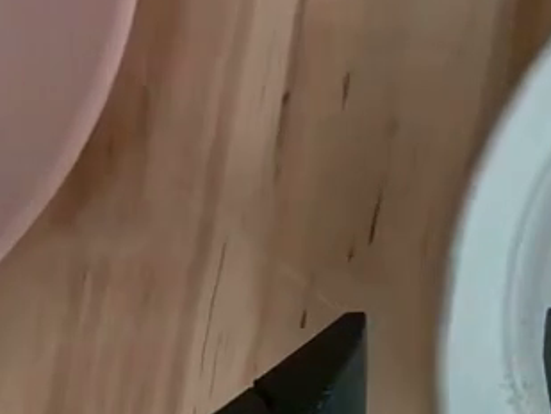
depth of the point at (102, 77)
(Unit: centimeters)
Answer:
10.4 centimeters
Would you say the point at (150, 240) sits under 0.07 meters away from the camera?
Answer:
No
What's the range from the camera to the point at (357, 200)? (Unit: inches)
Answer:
5.2 inches
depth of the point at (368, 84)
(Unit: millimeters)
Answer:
130 millimeters
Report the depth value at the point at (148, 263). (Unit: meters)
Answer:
0.132 meters
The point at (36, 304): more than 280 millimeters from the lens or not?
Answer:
No
